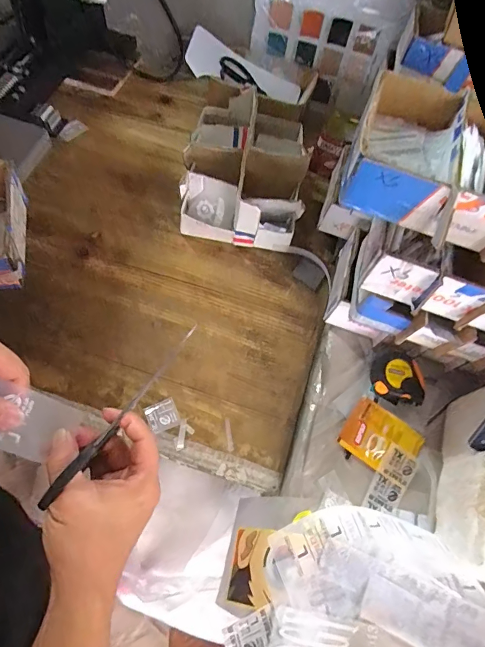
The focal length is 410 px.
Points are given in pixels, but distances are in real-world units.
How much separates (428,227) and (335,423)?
0.304 meters

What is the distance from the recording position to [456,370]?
2.198 feet

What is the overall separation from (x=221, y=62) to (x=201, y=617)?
1260 millimetres

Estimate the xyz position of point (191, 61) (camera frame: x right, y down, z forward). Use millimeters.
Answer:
(-107, -554, 858)

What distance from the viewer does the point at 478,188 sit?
0.426m

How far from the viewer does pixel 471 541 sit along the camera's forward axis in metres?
0.476

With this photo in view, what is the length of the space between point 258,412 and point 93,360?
0.270 meters

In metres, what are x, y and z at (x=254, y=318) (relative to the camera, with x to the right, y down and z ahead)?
(0.021, -0.009, 0.698)

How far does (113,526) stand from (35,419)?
0.349 feet

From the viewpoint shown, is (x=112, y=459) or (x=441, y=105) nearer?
(x=112, y=459)

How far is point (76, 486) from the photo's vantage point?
29.1cm

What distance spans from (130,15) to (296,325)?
0.869 meters

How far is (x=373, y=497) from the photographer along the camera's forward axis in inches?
22.58

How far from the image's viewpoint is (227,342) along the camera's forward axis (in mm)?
673

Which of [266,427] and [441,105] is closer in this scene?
[441,105]

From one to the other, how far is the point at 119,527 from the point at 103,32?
3.872 ft

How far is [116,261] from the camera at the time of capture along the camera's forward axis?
724 millimetres

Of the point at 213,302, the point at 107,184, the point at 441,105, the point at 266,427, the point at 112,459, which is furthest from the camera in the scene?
the point at 107,184

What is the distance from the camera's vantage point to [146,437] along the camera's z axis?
1.075 feet

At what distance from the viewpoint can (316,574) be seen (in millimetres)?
520

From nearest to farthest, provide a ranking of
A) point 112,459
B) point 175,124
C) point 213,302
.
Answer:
point 112,459, point 213,302, point 175,124

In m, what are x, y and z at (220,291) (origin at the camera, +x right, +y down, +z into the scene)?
(-0.038, -0.056, 0.708)

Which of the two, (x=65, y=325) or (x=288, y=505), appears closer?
(x=288, y=505)
